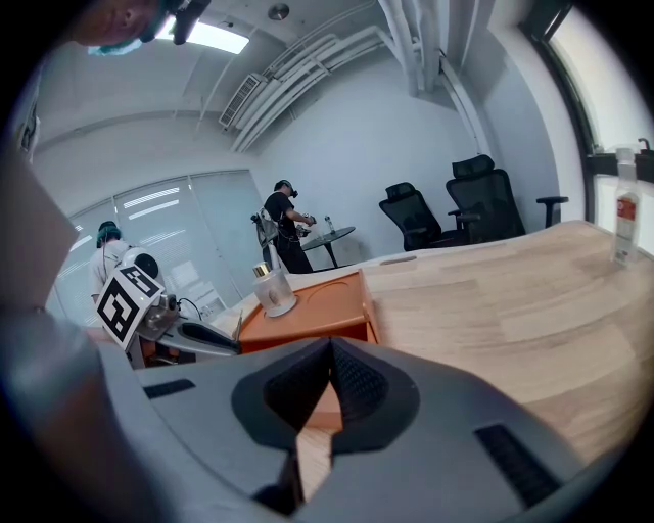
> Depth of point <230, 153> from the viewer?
2.02 m
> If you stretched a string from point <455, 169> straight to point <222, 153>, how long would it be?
3.08 m
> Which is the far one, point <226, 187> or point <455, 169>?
point <226, 187>
